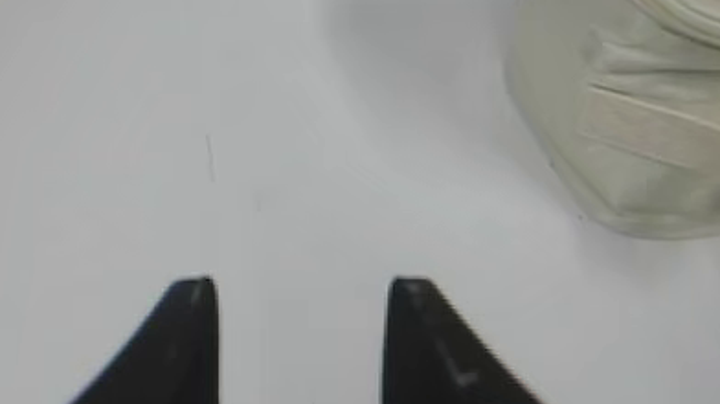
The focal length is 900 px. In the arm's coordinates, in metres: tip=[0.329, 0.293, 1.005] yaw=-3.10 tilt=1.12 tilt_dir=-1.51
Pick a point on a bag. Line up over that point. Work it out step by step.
Bag: pixel (684, 87)
Where the gripper would land: below the picture
Error right in the picture ≈ 0.163 m
Error up in the picture ≈ 0.214 m
Picture right, in the arm's axes = (cos(yaw), sin(yaw)) = (cos(-3.10), sin(-3.10)) = (-0.999, -0.042)
Picture up, in the arm's axes = (-sin(yaw), cos(yaw)) = (0.042, -0.999)
Move = error right × picture right + error up × picture up = 0.163 × (-0.999, -0.042) + 0.214 × (0.042, -0.999) = (-0.154, -0.221) m
Target = tip + move = (0.329, 0.293) + (-0.154, -0.221) = (0.175, 0.072) m
Distance to move = √((-0.154)² + (-0.221)²) = 0.269 m
Already lined up (within 0.02 m)? 0.269 ≥ 0.02, so no
